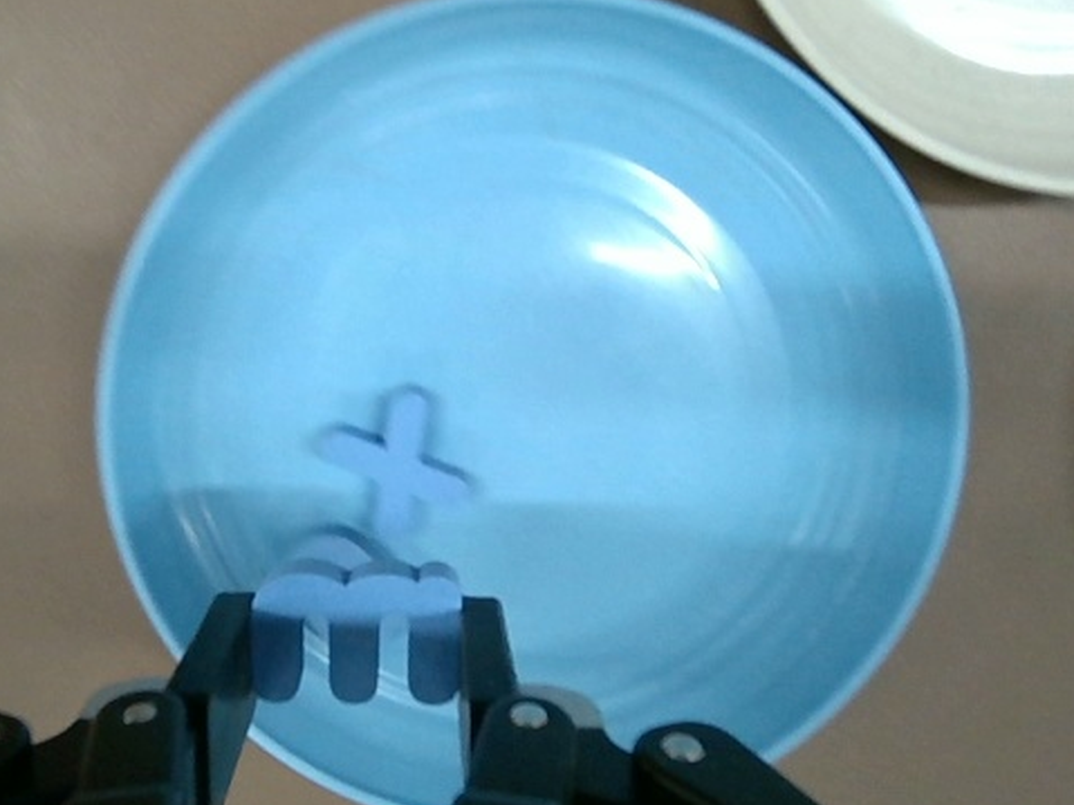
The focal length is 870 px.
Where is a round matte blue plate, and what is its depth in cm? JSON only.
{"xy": [570, 214], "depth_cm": 21.3}
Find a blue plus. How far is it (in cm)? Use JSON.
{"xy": [406, 478], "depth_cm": 21.9}
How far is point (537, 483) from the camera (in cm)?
22.2
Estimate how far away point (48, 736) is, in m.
0.240
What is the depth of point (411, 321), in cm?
21.7
